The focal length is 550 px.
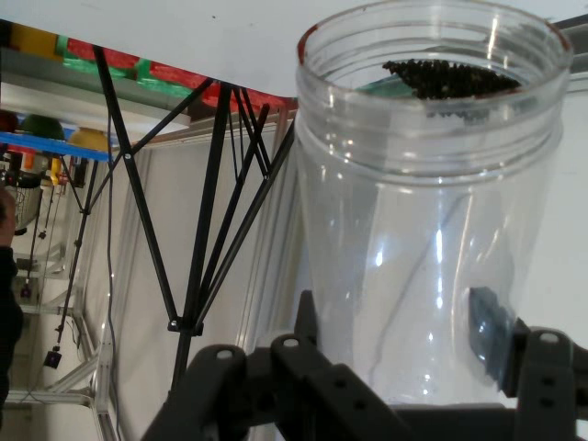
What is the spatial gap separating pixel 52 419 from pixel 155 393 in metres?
1.314

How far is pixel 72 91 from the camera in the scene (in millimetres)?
1203

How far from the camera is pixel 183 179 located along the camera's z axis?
203.1 cm

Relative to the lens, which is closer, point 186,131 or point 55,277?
point 186,131

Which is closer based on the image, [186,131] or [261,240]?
[261,240]

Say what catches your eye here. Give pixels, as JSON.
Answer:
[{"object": "jar", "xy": [431, 212]}]

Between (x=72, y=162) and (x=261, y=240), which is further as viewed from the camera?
(x=72, y=162)

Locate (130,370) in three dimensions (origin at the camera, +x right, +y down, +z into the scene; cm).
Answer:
(-71.3, 65.4, 243.5)

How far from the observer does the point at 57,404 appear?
3.009 meters

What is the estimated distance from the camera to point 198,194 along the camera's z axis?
6.077 ft

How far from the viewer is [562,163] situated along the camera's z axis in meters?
0.626

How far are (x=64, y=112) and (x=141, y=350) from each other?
1305 millimetres

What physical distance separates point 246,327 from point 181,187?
1.003m

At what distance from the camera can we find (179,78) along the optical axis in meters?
1.073

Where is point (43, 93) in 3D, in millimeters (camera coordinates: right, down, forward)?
(-533, -272, 1195)

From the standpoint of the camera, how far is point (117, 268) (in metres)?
2.812

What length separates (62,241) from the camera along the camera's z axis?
3613 millimetres

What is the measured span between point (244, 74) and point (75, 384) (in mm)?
2614
